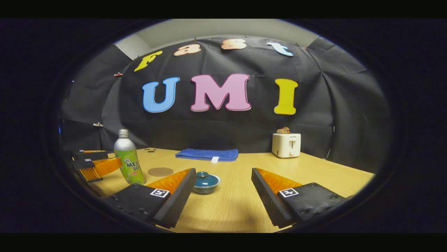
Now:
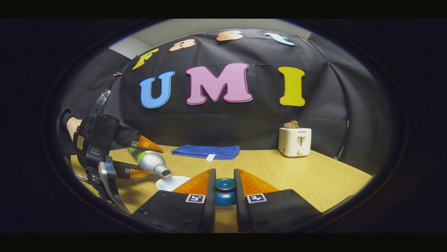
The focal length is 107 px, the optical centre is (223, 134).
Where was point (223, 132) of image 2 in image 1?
[223, 137]
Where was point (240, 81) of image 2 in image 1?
[241, 92]
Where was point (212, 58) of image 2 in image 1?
[217, 67]
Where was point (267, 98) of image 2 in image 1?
[263, 107]
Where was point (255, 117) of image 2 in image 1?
[252, 124]
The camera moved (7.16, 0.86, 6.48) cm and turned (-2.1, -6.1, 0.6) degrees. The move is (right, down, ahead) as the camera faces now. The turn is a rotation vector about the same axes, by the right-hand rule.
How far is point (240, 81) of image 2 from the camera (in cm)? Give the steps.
In image 1: (241, 92)
Lens distortion: too large to triangulate
Depth ≈ 49.0 cm
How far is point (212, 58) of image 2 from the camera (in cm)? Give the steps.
In image 1: (217, 67)
Lens distortion: too large to triangulate
Depth ≈ 46.3 cm
